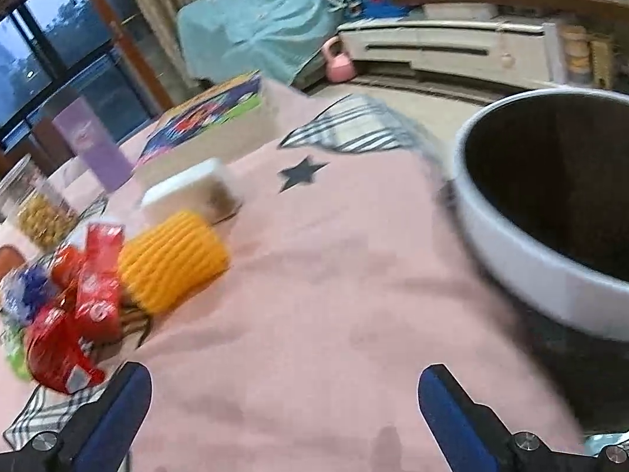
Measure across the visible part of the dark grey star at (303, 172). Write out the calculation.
Real size ≈ 3.8 cm
Edge pixels: (283, 184), (321, 163)
Apparent size = √((321 − 283)² + (184 − 163)²) = 43 px
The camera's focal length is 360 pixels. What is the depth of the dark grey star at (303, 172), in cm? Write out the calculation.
Distance = focal length × real size ÷ apparent size = 360 × 3.8 ÷ 43 = 31.8 cm
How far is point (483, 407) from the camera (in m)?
0.081
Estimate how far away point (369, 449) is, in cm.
13.5
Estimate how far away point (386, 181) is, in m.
0.248
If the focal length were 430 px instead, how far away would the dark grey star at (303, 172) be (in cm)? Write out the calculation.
Distance = focal length × real size ÷ apparent size = 430 × 3.8 ÷ 43 = 38.0 cm
